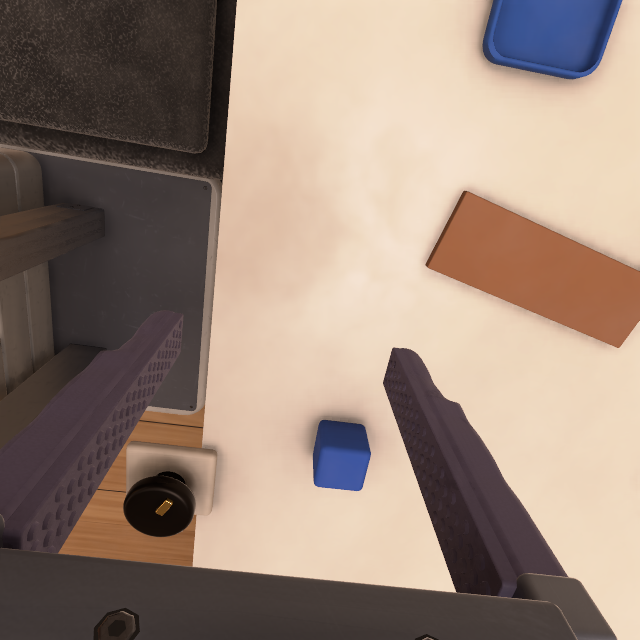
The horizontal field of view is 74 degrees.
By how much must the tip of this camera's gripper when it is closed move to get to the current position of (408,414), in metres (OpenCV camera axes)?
(0.041, 0.019, -0.032)

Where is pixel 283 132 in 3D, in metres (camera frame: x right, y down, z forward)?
(-0.021, -0.106, 0.240)

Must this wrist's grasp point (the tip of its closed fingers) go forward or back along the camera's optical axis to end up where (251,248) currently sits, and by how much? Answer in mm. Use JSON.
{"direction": "forward", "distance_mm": 96}

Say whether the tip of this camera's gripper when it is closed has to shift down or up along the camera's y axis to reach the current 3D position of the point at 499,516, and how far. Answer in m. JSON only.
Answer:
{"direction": "down", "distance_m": 0.030}

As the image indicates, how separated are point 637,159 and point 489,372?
15.7cm

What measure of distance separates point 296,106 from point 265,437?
223mm

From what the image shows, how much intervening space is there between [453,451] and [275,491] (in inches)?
10.12

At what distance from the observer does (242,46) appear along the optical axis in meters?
0.224

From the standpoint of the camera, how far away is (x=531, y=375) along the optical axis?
305 millimetres

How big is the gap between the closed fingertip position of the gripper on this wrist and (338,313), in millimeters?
118

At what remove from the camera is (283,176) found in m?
0.249

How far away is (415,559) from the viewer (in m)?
0.369

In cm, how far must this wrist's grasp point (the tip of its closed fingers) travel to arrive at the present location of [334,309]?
11.7

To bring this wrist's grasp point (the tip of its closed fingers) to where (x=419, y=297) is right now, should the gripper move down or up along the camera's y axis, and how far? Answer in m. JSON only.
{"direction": "up", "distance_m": 0.026}

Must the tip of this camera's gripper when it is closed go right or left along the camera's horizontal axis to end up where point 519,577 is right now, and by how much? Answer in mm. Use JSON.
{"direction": "right", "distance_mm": 49}

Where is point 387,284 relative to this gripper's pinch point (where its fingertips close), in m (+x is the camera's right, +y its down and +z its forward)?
(0.057, -0.035, 0.108)

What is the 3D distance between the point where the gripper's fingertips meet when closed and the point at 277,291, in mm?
112

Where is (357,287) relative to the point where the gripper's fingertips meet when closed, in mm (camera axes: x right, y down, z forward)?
(37, -33, 108)

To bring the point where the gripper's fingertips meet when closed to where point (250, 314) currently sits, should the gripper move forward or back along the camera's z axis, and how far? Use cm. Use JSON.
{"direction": "forward", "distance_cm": 11.3}

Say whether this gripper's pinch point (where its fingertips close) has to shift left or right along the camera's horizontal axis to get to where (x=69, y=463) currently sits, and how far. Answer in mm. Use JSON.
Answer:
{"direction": "left", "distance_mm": 36}
